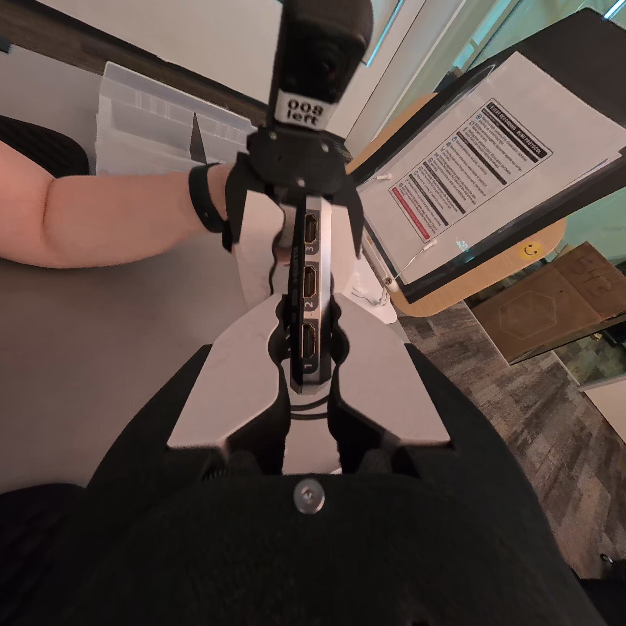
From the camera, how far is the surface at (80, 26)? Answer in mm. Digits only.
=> 1869
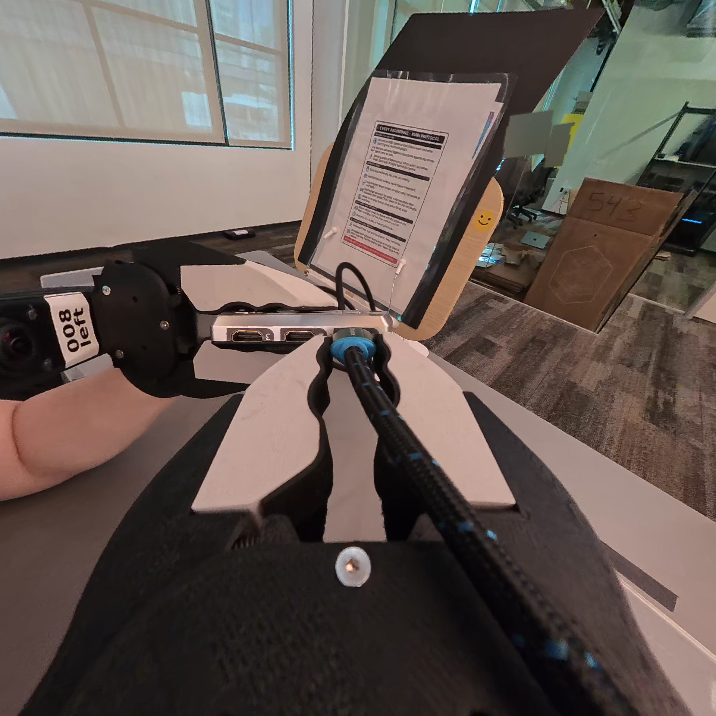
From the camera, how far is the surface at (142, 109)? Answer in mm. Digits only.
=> 2229
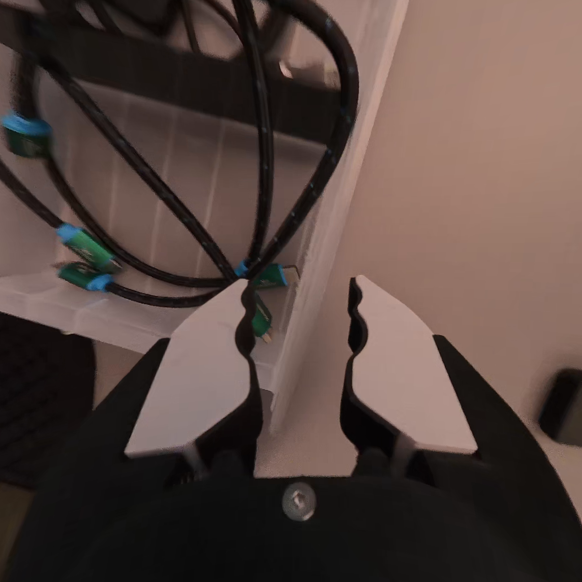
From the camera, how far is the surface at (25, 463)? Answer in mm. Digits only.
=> 253
